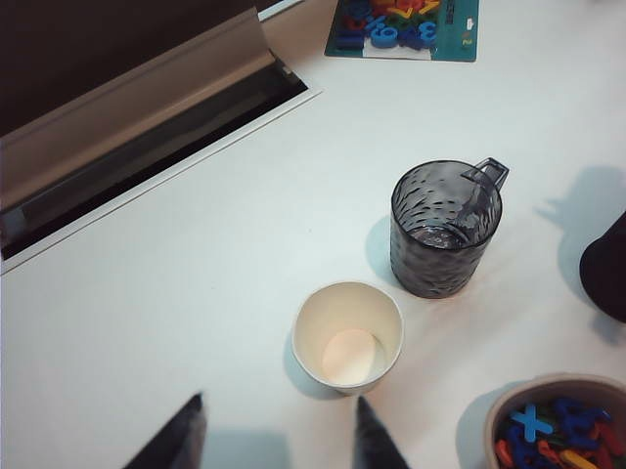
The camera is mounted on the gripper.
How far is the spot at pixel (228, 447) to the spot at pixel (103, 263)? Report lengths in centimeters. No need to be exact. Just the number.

22

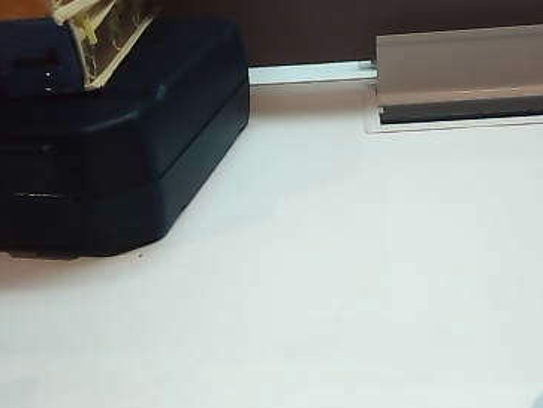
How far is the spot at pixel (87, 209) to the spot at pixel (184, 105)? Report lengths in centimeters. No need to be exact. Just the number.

11

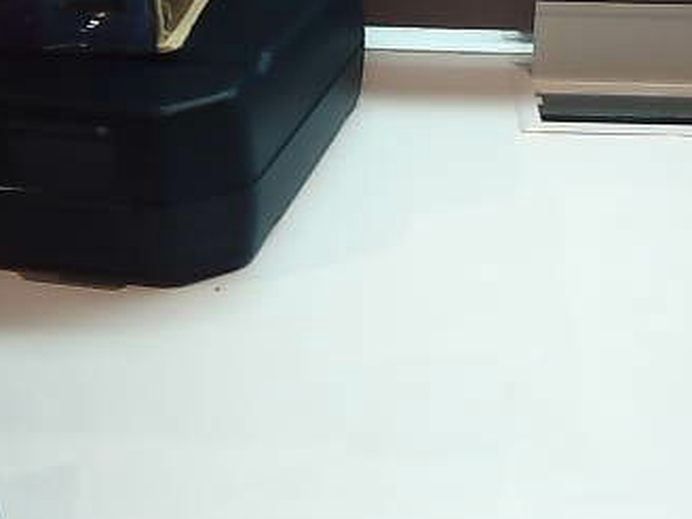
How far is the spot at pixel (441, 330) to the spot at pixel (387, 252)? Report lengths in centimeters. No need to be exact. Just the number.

7

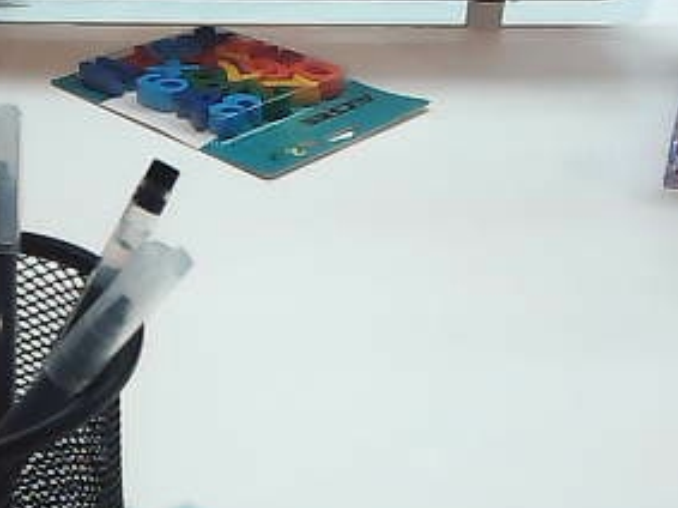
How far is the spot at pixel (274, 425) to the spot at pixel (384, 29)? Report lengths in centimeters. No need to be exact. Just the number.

42

